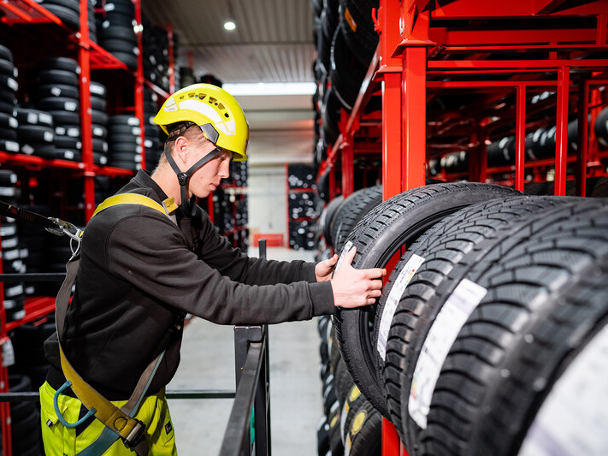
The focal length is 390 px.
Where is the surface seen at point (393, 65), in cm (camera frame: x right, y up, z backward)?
(34, 62, -151)

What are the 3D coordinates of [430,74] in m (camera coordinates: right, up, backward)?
(0.57, 0.69, -1.77)

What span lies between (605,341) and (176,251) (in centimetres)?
117

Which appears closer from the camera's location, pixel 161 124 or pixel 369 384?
pixel 369 384

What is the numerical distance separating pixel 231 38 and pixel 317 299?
9205mm

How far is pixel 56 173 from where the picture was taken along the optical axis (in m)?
4.83

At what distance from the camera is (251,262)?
6.89ft

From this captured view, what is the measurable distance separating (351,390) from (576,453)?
162cm

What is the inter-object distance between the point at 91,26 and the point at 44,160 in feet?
6.46

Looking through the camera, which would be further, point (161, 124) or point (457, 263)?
point (161, 124)

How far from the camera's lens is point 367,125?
3.54 meters

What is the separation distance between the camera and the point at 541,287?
57 centimetres

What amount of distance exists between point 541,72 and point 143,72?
5960 millimetres

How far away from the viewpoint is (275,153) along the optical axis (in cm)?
1869

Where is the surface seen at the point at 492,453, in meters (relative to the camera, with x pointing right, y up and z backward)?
(0.26, -0.31, -0.55)

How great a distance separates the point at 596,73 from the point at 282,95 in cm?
1137

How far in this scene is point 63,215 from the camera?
544cm

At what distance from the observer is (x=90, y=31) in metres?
4.66

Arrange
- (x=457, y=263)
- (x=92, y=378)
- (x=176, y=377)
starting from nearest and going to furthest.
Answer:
(x=457, y=263), (x=92, y=378), (x=176, y=377)

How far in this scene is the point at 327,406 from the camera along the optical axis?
312cm

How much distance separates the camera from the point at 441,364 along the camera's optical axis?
705 millimetres

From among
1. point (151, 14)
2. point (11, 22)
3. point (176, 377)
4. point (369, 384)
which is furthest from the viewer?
point (151, 14)

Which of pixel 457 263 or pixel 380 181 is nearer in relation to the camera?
pixel 457 263
